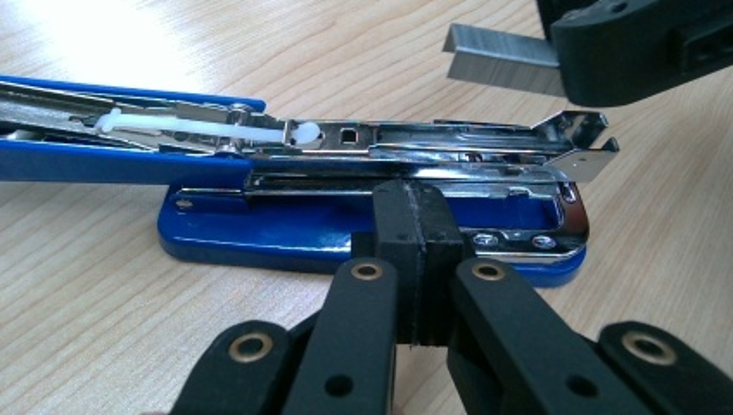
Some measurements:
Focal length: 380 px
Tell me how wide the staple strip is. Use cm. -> About 1.3 cm.
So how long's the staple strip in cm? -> Best guess, 2.7 cm.
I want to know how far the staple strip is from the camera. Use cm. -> Looks like 8.6 cm.
